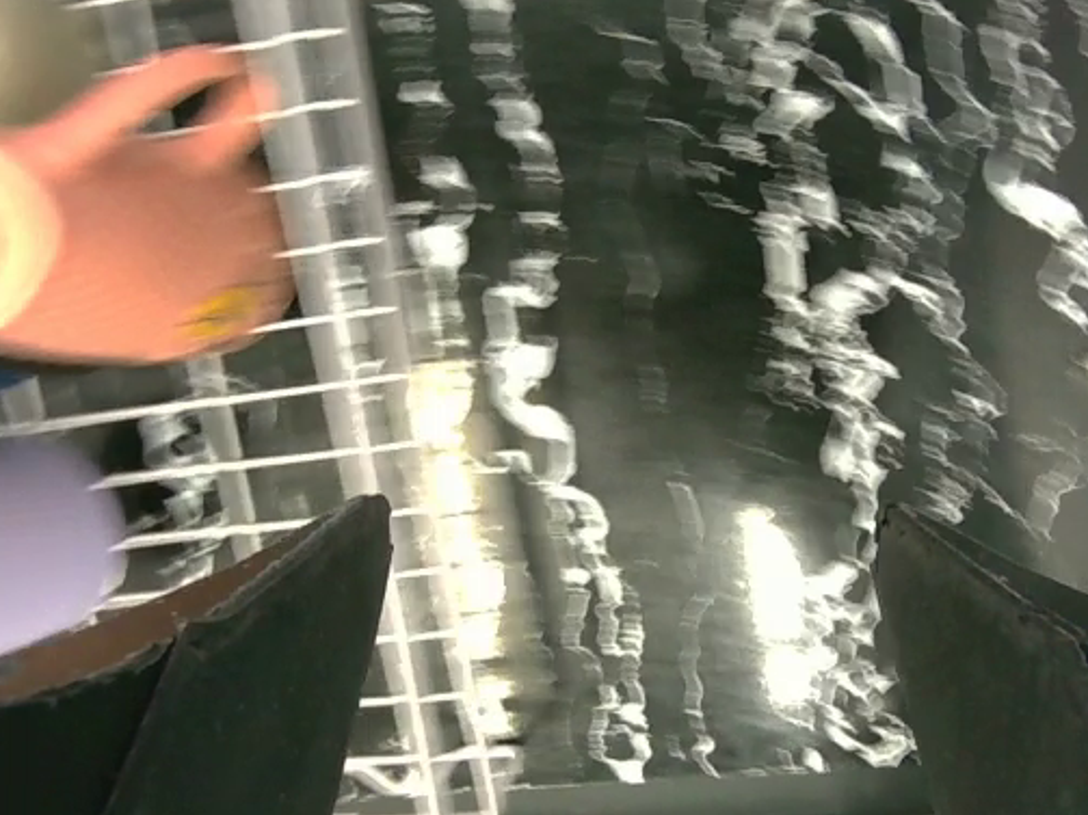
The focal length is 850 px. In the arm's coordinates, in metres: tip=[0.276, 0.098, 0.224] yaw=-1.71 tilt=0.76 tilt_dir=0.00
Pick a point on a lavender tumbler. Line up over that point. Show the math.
Lavender tumbler: pixel (29, 565)
Going straight down, the gripper lands at: (698, 400)
Offset right in the image: about -0.242 m
Offset up in the image: about -0.054 m
Image right, in the arm's axes = (cos(yaw), sin(yaw)) = (cos(-1.71), sin(-1.71)) = (-0.139, -0.990)
Image up, in the arm's axes = (-sin(yaw), cos(yaw)) = (0.990, -0.139)
Move = offset right * image right + offset up * image up = -0.242 * (-0.139, -0.990) + (-0.054) * (0.990, -0.139) = (-0.020, 0.247) m
New position = tip + move = (0.276, 0.098) + (-0.020, 0.247) = (0.256, 0.345) m
Distance to move = sqrt((-0.020)^2 + 0.247^2) = 0.248 m
Already lined up (within 0.02 m)? 0.248 >= 0.02, so no
